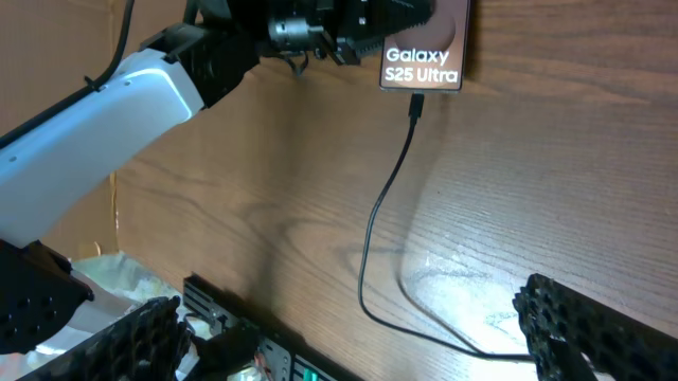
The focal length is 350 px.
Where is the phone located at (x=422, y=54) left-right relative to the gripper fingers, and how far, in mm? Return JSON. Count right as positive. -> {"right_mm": 77}
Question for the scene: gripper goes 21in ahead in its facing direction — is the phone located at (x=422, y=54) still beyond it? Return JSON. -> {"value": false}
